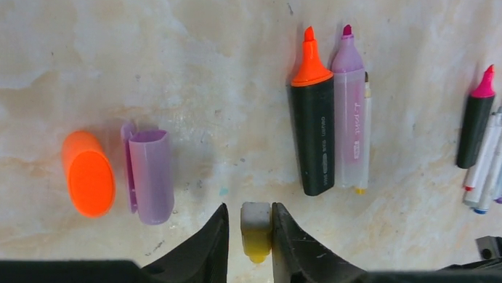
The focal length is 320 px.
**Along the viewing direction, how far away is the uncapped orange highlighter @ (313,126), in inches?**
7.1

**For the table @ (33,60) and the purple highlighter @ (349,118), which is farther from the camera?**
purple highlighter

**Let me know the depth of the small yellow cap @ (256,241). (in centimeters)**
13.0

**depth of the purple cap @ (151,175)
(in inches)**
5.2

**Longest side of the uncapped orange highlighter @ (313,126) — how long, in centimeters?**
10.1

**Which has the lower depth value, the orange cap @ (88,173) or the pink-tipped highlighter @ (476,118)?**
orange cap

